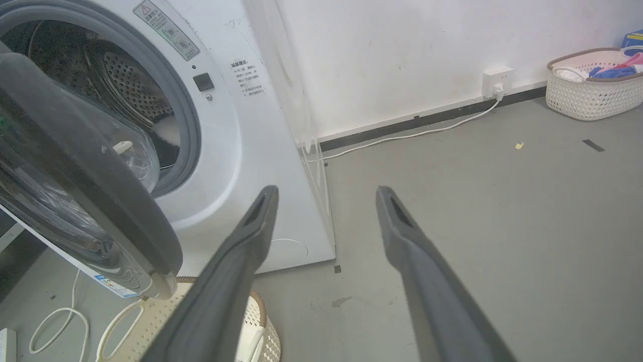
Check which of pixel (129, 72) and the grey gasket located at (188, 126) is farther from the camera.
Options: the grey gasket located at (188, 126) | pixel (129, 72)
pixel (129, 72)
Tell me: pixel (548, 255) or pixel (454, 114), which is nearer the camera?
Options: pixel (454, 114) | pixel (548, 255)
pixel (548, 255)
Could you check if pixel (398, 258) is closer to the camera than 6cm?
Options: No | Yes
No
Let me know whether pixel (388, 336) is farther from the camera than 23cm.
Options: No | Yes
Yes
